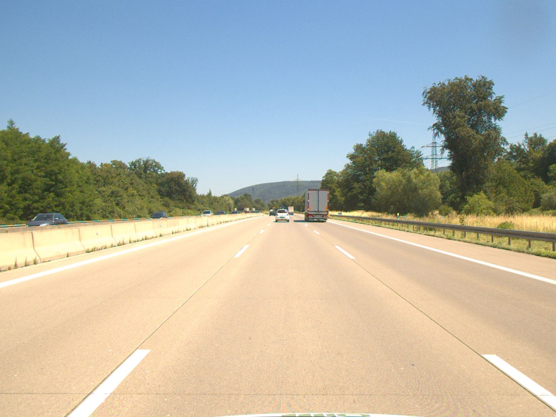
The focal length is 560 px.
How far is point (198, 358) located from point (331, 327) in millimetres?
2018

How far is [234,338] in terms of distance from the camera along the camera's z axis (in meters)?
6.72

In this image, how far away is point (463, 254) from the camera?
19332 mm

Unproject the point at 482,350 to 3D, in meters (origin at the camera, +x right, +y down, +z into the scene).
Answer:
(2.24, 1.47, 6.07)

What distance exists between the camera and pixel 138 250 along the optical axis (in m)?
20.2

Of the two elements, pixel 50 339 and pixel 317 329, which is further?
pixel 317 329

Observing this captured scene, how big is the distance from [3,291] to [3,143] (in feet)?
194

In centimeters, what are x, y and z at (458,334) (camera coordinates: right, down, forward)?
(224, 149, 687)

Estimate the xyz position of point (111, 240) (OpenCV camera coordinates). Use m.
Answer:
(-6.50, 1.19, 22.12)

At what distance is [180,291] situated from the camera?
10.4 m

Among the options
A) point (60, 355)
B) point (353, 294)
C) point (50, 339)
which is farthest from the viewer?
point (353, 294)

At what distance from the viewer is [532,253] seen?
20012 millimetres

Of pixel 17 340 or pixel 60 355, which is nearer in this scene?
pixel 60 355

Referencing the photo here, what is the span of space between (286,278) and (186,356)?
21.6 feet

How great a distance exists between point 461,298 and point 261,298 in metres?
3.46

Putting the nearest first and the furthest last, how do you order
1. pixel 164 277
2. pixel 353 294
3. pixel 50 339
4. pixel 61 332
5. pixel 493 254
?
pixel 50 339 → pixel 61 332 → pixel 353 294 → pixel 164 277 → pixel 493 254

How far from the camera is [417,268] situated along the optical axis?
14.7 m

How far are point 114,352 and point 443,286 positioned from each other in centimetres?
727

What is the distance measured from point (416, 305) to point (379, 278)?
11.5ft

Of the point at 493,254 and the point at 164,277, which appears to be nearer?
the point at 164,277

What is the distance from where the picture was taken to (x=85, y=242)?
19.3 metres

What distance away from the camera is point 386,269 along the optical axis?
14348 mm

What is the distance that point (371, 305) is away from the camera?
8.88 meters
